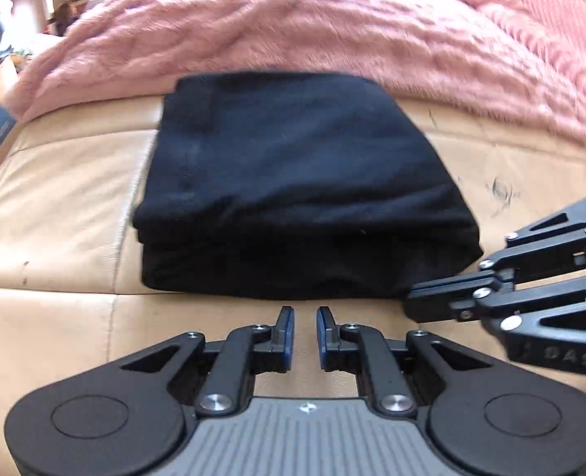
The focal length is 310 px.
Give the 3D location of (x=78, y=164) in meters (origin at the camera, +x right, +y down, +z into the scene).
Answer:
(-0.203, -0.069, 0.233)

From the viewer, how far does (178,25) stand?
0.302 m

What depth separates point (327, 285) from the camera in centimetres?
17.9

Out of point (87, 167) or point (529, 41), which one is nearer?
point (87, 167)

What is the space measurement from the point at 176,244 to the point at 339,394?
127 mm

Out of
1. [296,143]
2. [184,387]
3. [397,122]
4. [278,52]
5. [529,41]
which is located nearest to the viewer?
[184,387]

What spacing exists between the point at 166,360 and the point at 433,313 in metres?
0.131

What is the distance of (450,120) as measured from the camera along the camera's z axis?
334mm

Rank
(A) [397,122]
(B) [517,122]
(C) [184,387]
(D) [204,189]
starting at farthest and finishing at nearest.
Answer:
1. (B) [517,122]
2. (A) [397,122]
3. (D) [204,189]
4. (C) [184,387]

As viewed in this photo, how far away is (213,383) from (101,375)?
1.20 inches

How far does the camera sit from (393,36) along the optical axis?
1.167 feet

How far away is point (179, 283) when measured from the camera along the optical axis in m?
0.175

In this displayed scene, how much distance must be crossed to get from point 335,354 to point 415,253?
110mm

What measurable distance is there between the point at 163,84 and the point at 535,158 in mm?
499

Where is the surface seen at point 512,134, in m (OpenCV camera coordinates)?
(0.323, -0.155, 0.350)

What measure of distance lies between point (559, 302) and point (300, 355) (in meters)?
0.135

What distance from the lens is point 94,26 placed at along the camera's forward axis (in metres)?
0.288

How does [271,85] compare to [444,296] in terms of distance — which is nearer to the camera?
[444,296]

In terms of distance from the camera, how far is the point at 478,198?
0.853 ft

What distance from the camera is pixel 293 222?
0.561ft

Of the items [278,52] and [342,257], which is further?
[278,52]

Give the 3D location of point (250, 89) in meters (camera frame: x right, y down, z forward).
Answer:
(-0.038, -0.130, 0.247)

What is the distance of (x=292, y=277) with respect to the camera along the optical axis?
17.8 centimetres
